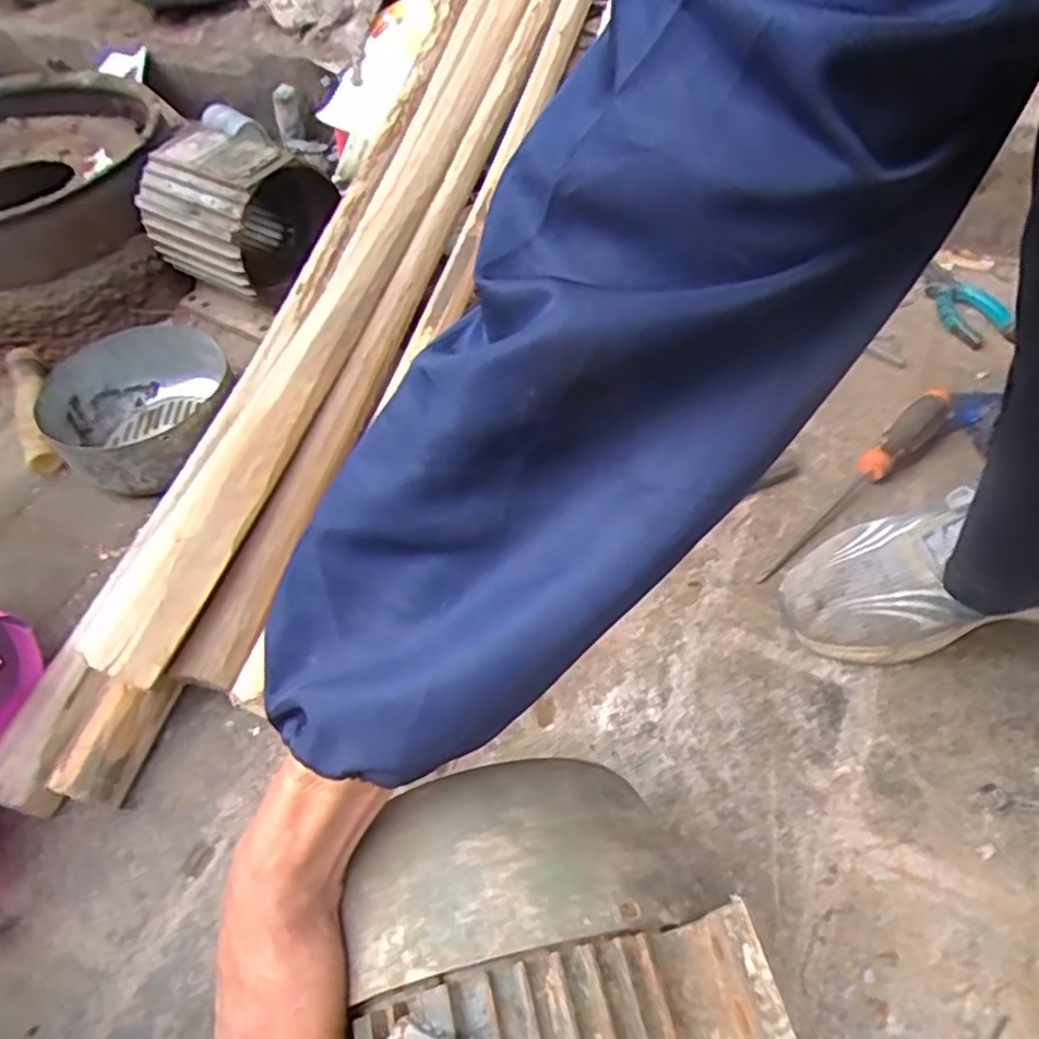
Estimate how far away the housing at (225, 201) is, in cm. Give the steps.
Edges: (147, 157), (312, 249)
Physical size ≈ 20.9 cm
Size in the image = √((312 - 147)² + (249 - 157)²) = 189 px
Focal length ≈ 720 px
Distance from the camera = focal length · physical size / size in the image = 720 · 20.9 / 189 = 79.6 cm
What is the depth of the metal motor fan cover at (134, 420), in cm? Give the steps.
Edges: (194, 326), (89, 483)
Physical size ≈ 18.4 cm
Size in the image = √((194 - 89)² + (483 - 326)²) = 189 px
Distance from the camera = focal length · physical size / size in the image = 720 · 18.4 / 189 = 70.1 cm
